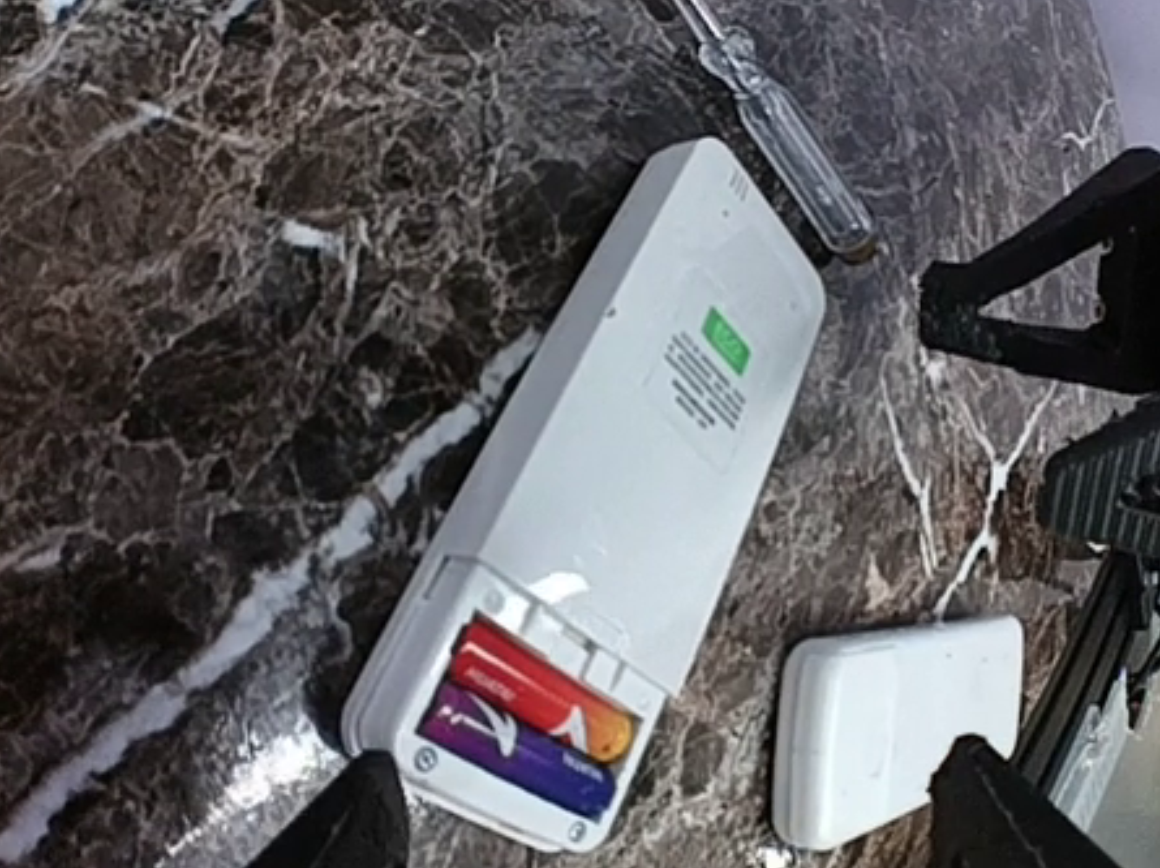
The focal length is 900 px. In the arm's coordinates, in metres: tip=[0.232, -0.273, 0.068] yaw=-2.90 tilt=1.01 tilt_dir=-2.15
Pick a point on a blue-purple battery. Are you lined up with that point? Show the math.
Blue-purple battery: pixel (462, 720)
Where the gripper would land if lowered straight down: (446, 724)
Offset right in the picture ≈ 0.003 m
Offset up in the picture ≈ 0.000 m
Picture right, in the arm's axes = (cos(yaw), sin(yaw)) = (cos(-2.90), sin(-2.90)) = (-0.971, -0.239)
Picture up, in the arm's axes = (-sin(yaw), cos(yaw)) = (0.239, -0.971)
Move = offset right · picture right + offset up · picture up = 0.003 · (-0.971, -0.239) + 0.000 · (0.239, -0.971) = (-0.003, -0.001) m
Target = tip + move = (0.232, -0.273) + (-0.003, -0.001) = (0.229, -0.274) m
Distance to move = √((-0.003)² + (-0.001)²) = 0.003 m
Lined up (within 0.02 m)? 0.003 < 0.02, so yes
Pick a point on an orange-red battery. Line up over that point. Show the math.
Orange-red battery: pixel (499, 668)
Where the gripper would land if lowered straight down: (446, 724)
Offset right in the picture ≈ 0.010 m
Offset up in the picture ≈ 0.008 m
Picture right, in the arm's axes = (cos(yaw), sin(yaw)) = (cos(-2.90), sin(-2.90)) = (-0.971, -0.239)
Picture up, in the arm's axes = (-sin(yaw), cos(yaw)) = (0.239, -0.971)
Move = offset right · picture right + offset up · picture up = 0.010 · (-0.971, -0.239) + 0.008 · (0.239, -0.971) = (-0.008, -0.010) m
Target = tip + move = (0.232, -0.273) + (-0.008, -0.010) = (0.224, -0.283) m
Distance to move = √((-0.008)² + (-0.010)²) = 0.013 m
Lined up to begin with (within 0.02 m)? 0.013 < 0.02, so yes
